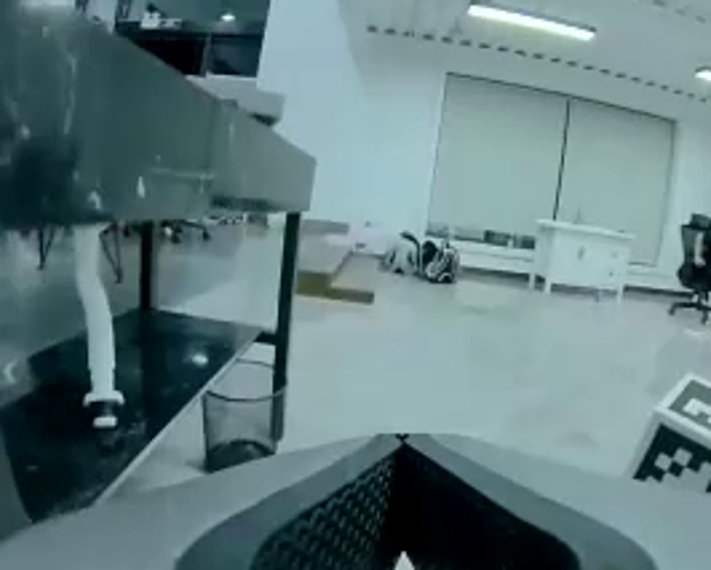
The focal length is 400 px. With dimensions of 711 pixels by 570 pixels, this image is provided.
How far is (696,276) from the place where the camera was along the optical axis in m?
3.642

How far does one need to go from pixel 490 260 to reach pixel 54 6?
508.7 cm

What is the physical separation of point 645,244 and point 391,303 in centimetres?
380.5

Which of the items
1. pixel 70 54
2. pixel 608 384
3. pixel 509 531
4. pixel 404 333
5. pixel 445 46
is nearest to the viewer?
pixel 509 531

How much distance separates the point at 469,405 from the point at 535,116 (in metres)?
4.156

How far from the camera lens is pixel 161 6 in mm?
4929

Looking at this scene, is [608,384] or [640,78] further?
[640,78]

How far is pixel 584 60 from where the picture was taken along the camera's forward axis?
13.403 ft

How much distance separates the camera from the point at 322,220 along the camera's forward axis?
5.149 m

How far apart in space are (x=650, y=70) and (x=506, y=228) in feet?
9.271

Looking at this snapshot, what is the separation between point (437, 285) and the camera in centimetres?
407.7

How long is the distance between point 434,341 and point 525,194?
3113 millimetres

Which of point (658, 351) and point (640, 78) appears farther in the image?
point (640, 78)

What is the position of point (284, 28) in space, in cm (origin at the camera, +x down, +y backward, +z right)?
(-332.7, -462.8, -98.7)

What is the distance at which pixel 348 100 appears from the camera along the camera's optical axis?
4.744 metres

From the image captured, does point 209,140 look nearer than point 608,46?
Yes

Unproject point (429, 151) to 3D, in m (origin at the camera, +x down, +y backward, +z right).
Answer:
(-1.655, -4.731, 0.901)

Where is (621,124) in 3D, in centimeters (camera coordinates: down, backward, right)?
(-201.1, -423.4, 338.8)

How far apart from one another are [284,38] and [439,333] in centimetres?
433.8

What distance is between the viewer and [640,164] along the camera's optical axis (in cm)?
430.0

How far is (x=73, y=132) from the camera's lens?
0.785 feet

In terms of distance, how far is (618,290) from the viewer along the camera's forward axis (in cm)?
438.1

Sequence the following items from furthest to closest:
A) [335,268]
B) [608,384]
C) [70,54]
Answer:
[335,268] → [608,384] → [70,54]
